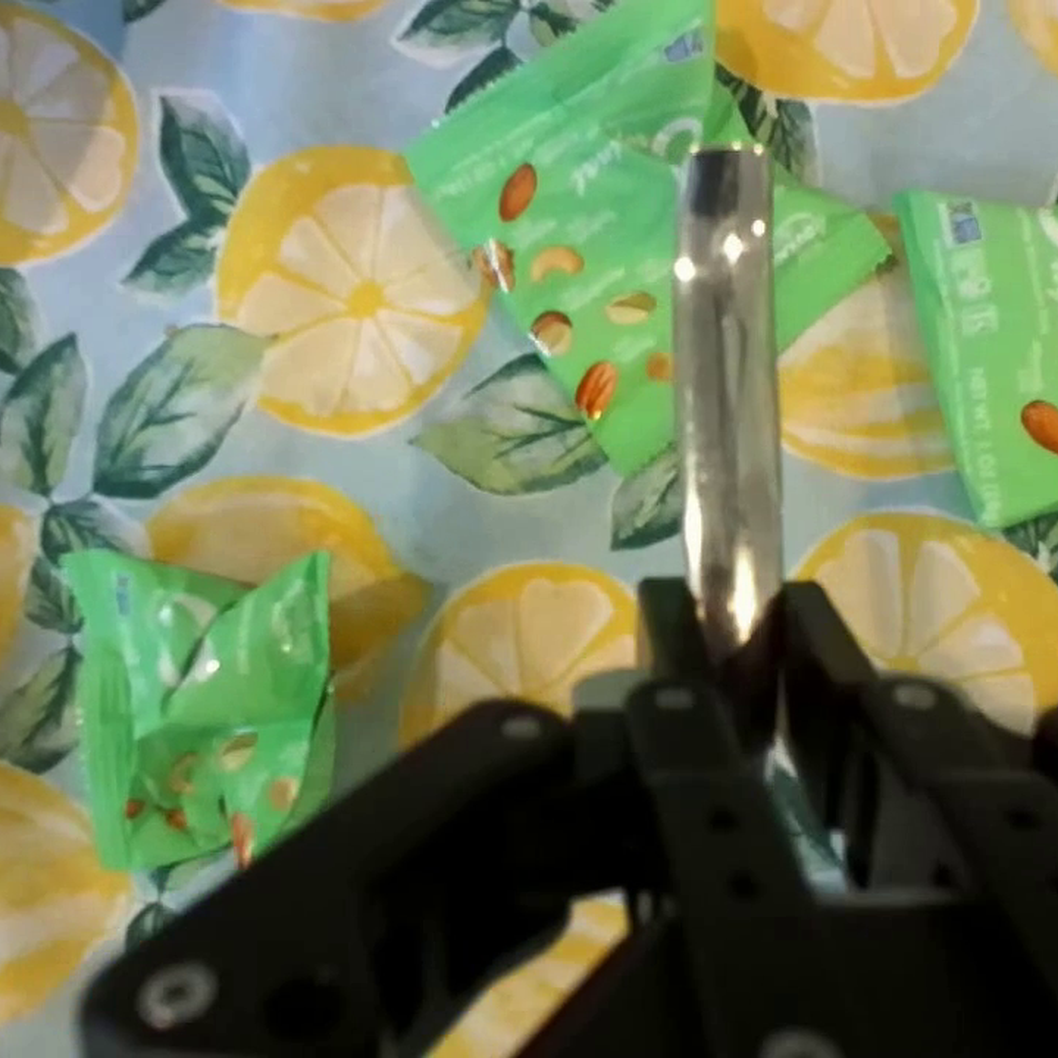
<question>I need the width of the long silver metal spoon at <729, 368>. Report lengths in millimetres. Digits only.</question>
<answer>15</answer>
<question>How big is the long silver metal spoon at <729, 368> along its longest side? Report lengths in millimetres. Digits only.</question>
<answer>81</answer>
